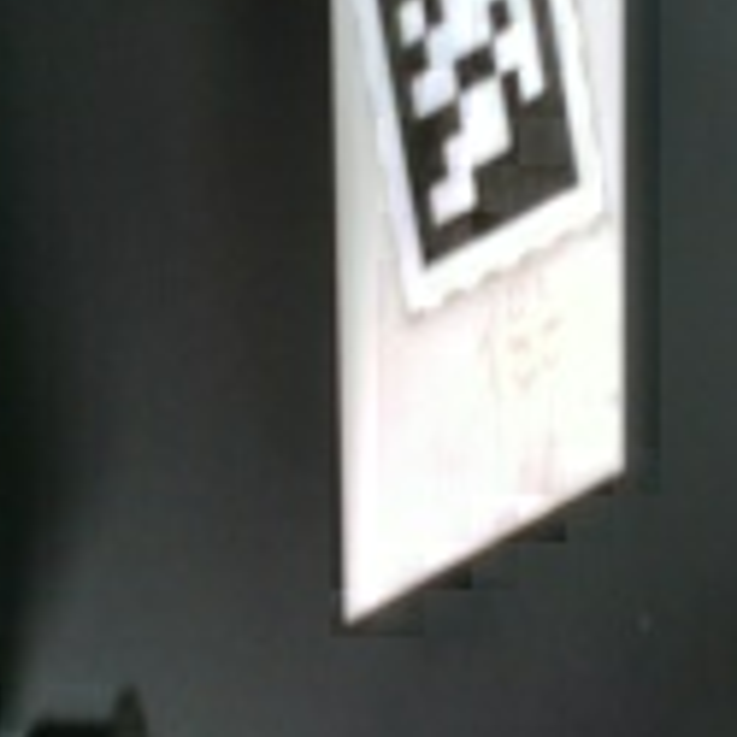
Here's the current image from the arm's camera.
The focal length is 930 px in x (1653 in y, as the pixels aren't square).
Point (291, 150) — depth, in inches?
Looks like 5.6 in.
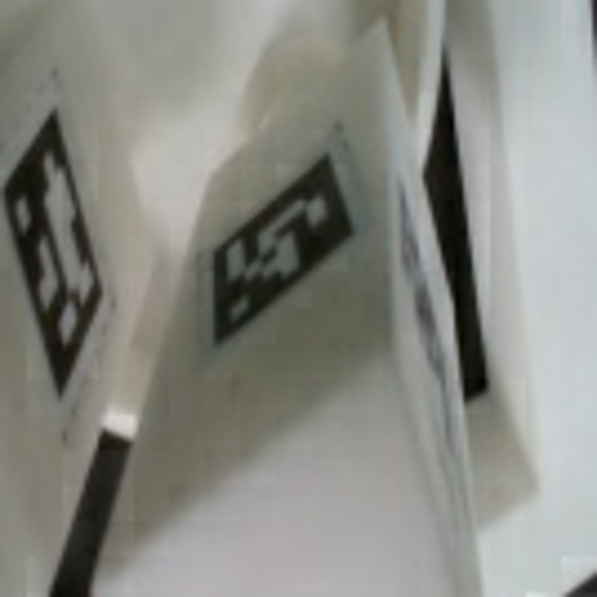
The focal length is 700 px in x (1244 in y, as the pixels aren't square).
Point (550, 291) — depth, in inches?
Looks like 6.3 in.
